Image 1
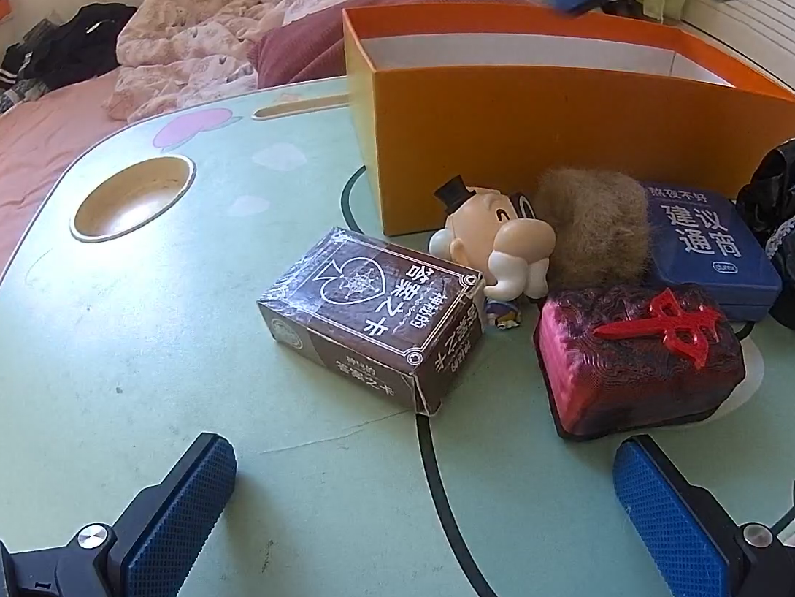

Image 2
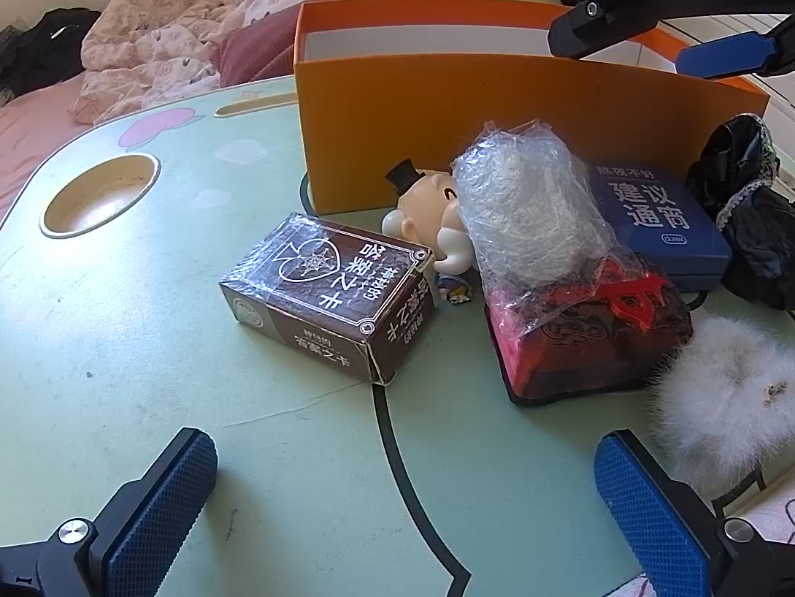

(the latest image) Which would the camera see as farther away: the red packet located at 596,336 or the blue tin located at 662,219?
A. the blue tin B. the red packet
A
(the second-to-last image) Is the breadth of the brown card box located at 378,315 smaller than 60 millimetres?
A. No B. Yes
B
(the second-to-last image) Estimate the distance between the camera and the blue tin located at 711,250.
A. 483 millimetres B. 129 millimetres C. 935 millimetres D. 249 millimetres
B
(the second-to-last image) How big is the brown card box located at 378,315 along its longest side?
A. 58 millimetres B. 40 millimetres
A
